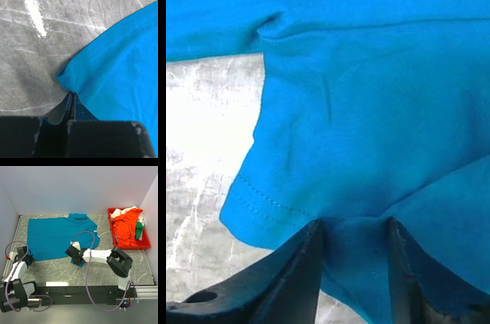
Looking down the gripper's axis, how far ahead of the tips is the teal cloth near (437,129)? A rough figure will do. 22 mm
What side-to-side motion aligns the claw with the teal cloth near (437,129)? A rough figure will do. Right by 30 mm
